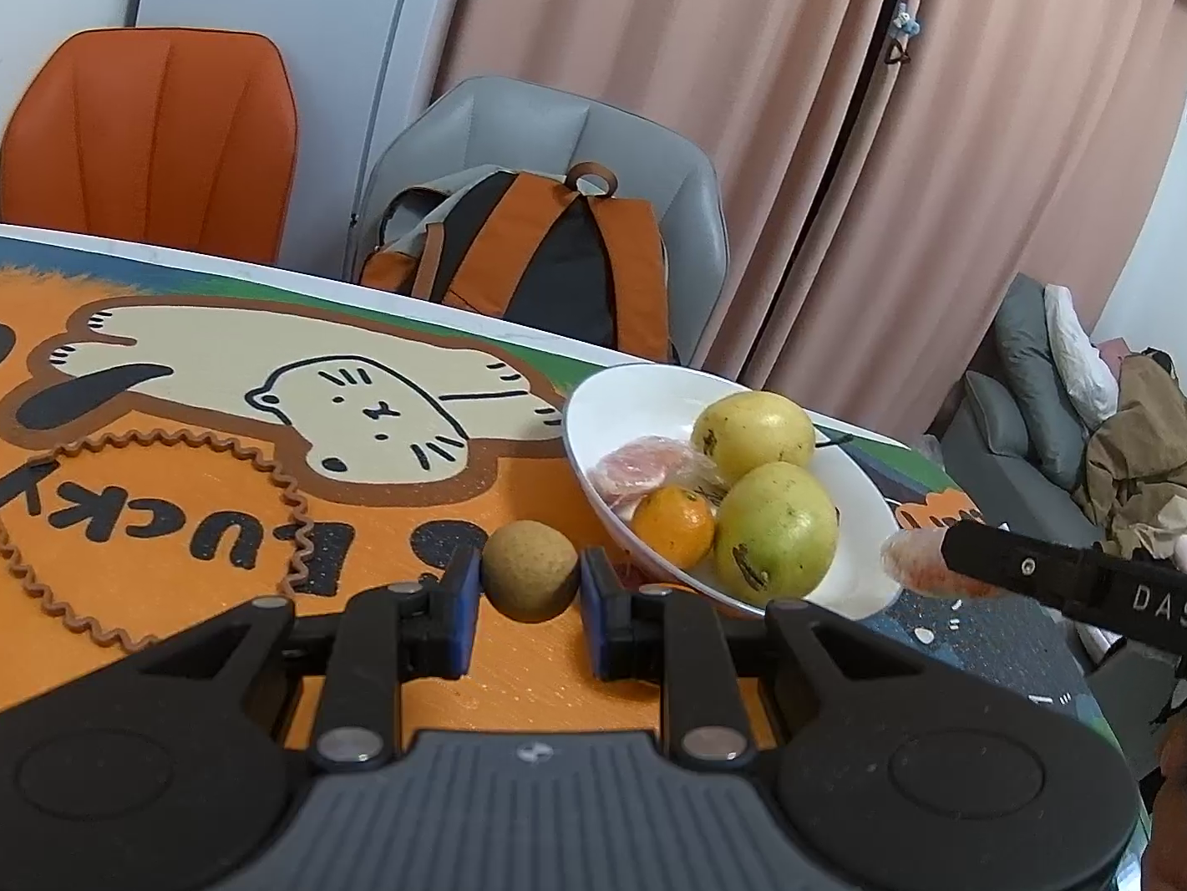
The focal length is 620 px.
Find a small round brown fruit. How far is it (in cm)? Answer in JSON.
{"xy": [529, 570], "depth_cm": 13.7}
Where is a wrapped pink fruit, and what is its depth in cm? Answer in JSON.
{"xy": [636, 464], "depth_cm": 28.5}
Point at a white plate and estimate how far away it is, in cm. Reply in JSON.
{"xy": [606, 409], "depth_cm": 34.0}
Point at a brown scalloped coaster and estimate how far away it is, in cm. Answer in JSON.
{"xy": [147, 526], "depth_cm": 21.9}
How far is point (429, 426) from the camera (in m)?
0.33
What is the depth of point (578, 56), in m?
1.26
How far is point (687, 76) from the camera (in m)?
1.26
